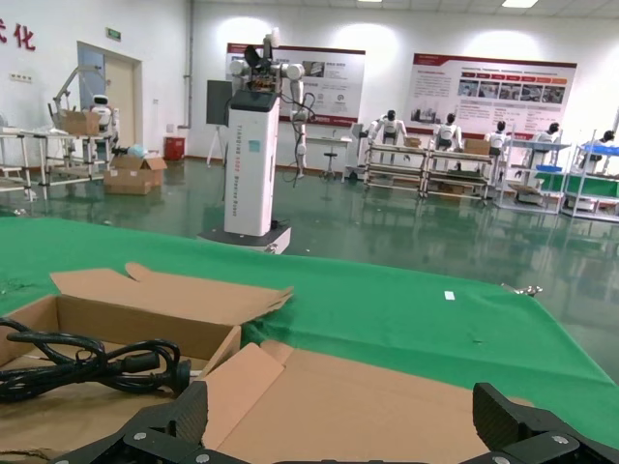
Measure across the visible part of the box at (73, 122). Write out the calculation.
Actual span ≈ 44.8 cm
Edge pixels: (59, 122), (97, 124)
Span in the image = √((97 − 59)² + (124 − 122)²) = 38 px
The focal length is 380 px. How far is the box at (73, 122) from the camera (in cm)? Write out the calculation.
Depth = focal length × actual span ÷ span in the image = 380 × 44.8 ÷ 38 = 448.0 cm
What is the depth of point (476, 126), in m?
6.295
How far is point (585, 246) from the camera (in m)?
4.103
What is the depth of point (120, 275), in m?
0.638
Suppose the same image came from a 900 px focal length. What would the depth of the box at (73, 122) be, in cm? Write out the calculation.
Depth = focal length × actual span ÷ span in the image = 900 × 44.8 ÷ 38 = 1061.1 cm
